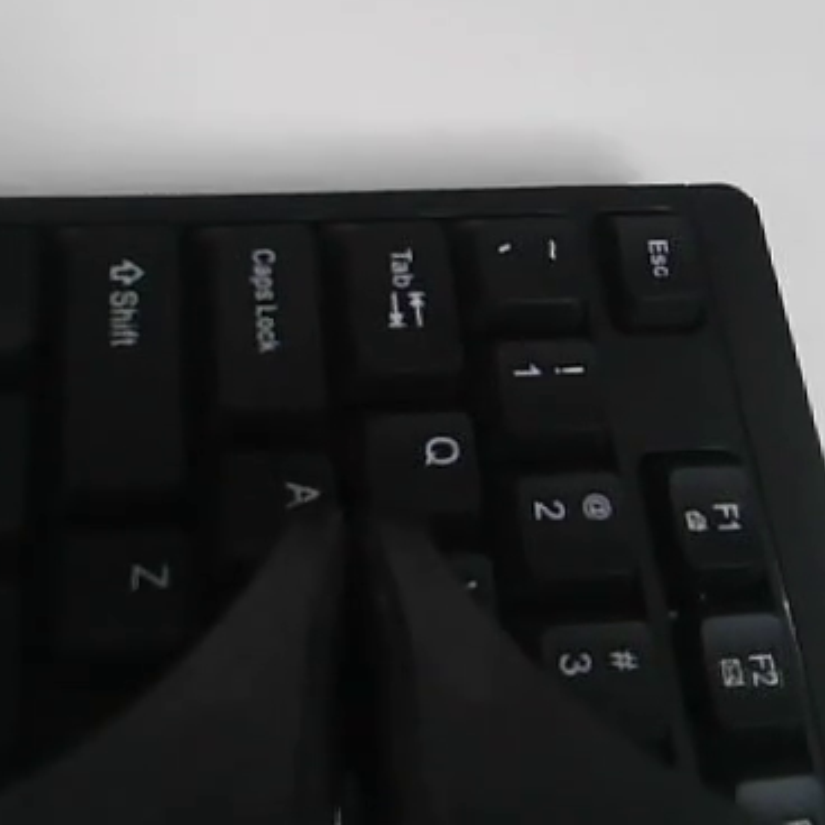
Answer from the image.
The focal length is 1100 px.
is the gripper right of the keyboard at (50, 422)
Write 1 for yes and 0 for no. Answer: 1
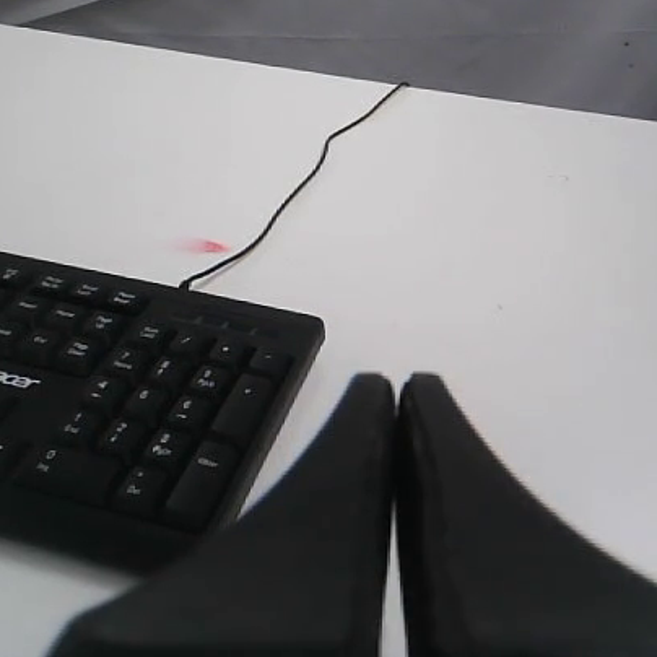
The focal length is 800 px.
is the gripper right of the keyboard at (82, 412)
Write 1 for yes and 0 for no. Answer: 1
